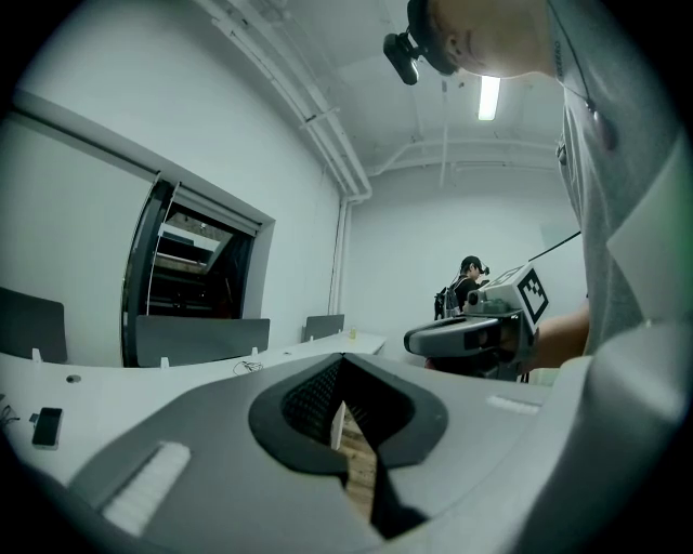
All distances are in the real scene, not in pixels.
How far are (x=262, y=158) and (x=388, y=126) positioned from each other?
1956 millimetres

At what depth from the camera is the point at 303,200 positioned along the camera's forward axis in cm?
157.9

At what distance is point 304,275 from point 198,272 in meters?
0.941

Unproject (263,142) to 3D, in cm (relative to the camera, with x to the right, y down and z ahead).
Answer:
(-64.3, -106.7, 104.5)

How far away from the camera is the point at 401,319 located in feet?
6.589

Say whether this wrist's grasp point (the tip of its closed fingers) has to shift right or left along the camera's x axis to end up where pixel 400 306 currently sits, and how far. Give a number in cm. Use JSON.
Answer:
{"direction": "right", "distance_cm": 74.5}

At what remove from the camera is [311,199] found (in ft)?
5.593

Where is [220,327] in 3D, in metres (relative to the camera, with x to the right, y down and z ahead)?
(-0.685, 0.308, 0.766)

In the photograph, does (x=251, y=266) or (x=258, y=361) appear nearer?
(x=258, y=361)

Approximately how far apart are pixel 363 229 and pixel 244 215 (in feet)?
5.646

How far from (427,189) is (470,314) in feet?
8.609

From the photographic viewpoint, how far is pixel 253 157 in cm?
98.6

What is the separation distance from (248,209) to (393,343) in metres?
2.157

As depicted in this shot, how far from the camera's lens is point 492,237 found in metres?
1.703

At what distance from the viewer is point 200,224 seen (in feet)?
3.073

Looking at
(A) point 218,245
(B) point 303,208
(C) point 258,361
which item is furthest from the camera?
(B) point 303,208

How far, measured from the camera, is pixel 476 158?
1.741m

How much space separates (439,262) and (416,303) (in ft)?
2.026

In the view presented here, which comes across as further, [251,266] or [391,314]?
[391,314]

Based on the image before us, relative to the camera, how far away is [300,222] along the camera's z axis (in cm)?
153.9

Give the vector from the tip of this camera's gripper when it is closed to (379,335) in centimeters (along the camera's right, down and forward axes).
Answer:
(48.5, 79.6, 195.8)

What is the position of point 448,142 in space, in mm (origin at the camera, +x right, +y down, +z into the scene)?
(1498, -1842, 1688)

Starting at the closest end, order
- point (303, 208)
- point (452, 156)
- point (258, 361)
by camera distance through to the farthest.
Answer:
point (258, 361) → point (303, 208) → point (452, 156)

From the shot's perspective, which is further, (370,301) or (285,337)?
(370,301)

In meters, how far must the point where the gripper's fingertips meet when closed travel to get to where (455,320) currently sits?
0.183

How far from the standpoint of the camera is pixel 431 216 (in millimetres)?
2081

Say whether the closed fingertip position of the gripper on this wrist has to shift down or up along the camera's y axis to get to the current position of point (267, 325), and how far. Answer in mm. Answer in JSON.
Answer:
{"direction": "down", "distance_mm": 324}
